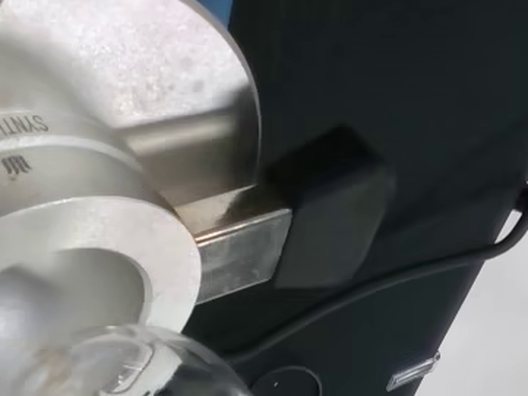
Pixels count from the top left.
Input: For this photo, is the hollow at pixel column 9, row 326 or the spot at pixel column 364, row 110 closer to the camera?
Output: hollow at pixel column 9, row 326
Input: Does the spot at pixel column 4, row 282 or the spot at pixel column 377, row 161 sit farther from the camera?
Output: spot at pixel column 377, row 161
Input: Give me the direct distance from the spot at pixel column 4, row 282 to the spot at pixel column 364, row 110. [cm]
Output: 24.9
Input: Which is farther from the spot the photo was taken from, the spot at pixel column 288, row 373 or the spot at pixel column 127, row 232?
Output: spot at pixel column 288, row 373
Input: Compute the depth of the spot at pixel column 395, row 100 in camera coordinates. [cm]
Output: 41.5
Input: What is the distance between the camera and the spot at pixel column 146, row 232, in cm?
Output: 18.2
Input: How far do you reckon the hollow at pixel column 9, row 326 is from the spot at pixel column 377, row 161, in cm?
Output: 9.5
